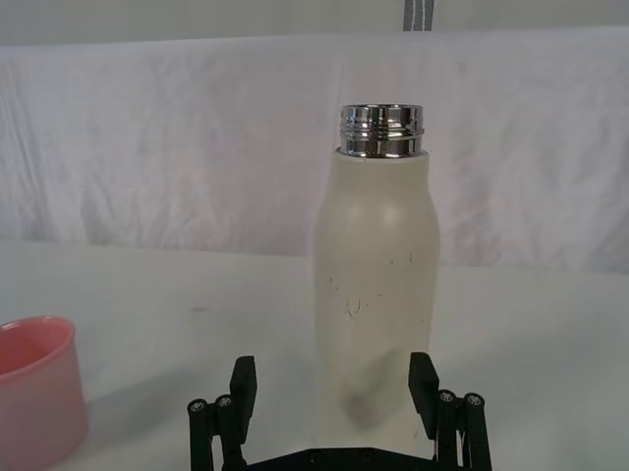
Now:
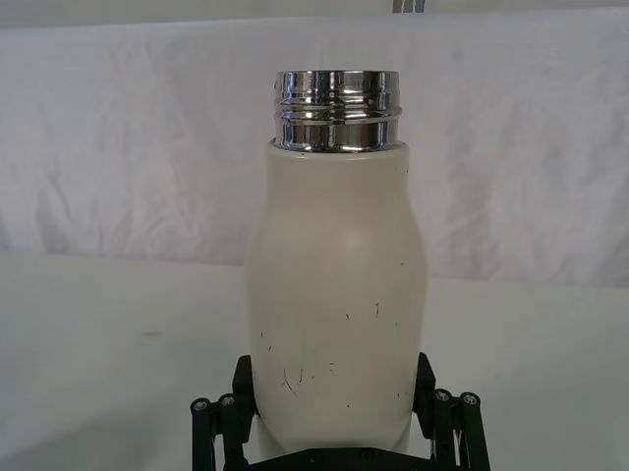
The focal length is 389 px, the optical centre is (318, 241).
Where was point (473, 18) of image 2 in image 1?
[475, 34]
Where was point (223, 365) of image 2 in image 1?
[264, 334]
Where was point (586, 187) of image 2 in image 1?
[577, 183]
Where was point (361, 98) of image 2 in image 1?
[399, 124]
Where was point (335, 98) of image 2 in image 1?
[382, 124]
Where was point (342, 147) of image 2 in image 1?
[386, 154]
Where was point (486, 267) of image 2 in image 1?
[488, 255]
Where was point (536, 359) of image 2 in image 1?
[528, 329]
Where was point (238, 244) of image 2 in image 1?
[264, 236]
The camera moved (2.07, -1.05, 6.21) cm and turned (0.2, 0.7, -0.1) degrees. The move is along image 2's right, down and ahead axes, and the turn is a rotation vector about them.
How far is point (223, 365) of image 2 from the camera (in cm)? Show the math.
Match in image 1: (264, 334)
Lens distortion: small
Without the rotation = (264, 334) rotated by (-0.2, -0.7, 0.1) degrees = (259, 336)
Parallax in x = 259 - 223 = 36 px
Pixels from centre = 259 - 318 = -59 px
Depth = (focal length × move right - pixels from centre × move ahead) / parallax = (389 × 2.07 - (-59) × 6.21) / 36 = (805.23 - (-366.39)) / 36 = 1171.62 / 36 = 32.5 cm
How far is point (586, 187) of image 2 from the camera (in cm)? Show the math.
Match in image 1: (577, 183)
Lens distortion: small
Without the rotation = (577, 183) rotated by (-0.2, -0.7, 0.1) degrees = (570, 185)
Parallax in x = 570 - 586 = -16 px
Pixels from centre = 570 - 318 = 252 px
Depth = (focal length × move right - pixels from centre × move ahead) / parallax = (389 × 2.07 - 252 × 6.21) / (-16) = (805.23 - 1564.92) / (-16) = -759.69 / (-16) = 47.5 cm
